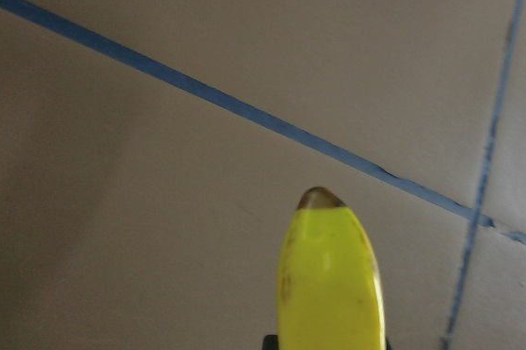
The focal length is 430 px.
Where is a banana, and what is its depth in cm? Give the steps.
Location: (329, 293)
Edges: (278, 268), (376, 268)
Apparent span = 376 - 278 = 98 px
True span: about 3.0 cm
Distance = focal length * true span / apparent span = 430 * 3.0 / 98 = 13.2 cm
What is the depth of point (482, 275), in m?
0.39
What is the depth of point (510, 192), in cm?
41.6
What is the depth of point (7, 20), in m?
0.24
